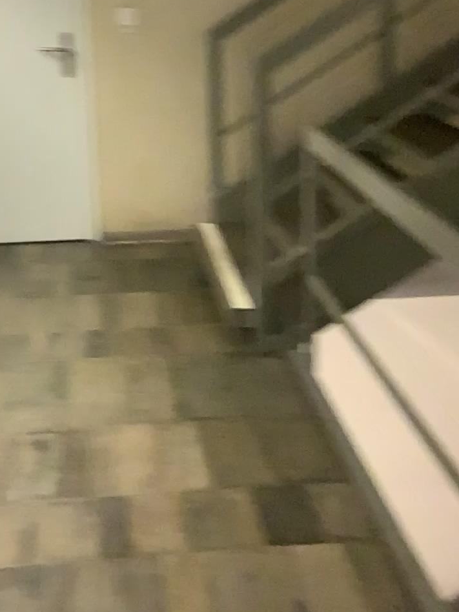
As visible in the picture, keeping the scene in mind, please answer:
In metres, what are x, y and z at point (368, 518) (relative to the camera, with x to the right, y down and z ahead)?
(0.38, 0.57, 2.87)

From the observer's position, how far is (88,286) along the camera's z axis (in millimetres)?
4777

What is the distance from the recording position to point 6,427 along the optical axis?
11.2 ft

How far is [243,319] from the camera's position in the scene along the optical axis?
166 inches

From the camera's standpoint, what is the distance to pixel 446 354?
9.16 feet

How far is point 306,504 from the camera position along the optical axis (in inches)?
116

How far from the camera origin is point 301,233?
15.0 feet

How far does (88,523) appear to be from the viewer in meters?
2.85

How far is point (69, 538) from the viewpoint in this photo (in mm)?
2779

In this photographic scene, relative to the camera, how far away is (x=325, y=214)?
4.71 metres
